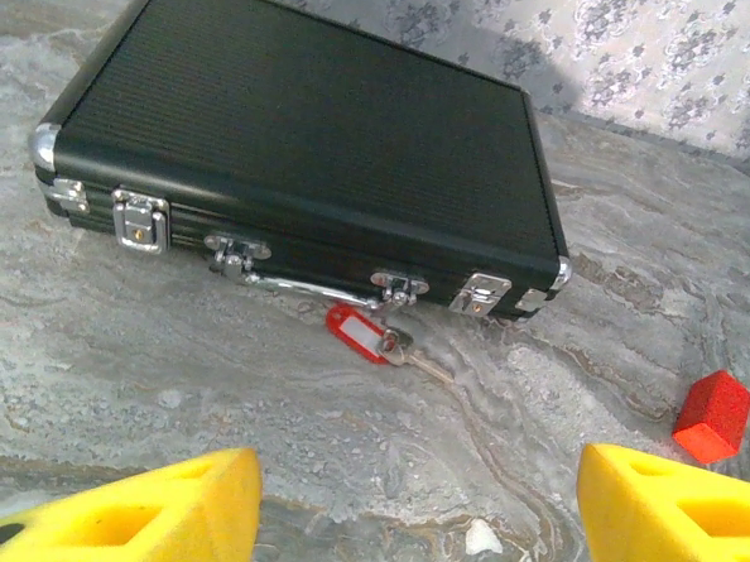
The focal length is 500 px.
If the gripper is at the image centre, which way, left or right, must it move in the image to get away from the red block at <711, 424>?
left

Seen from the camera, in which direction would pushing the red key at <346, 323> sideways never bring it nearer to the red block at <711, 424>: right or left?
left

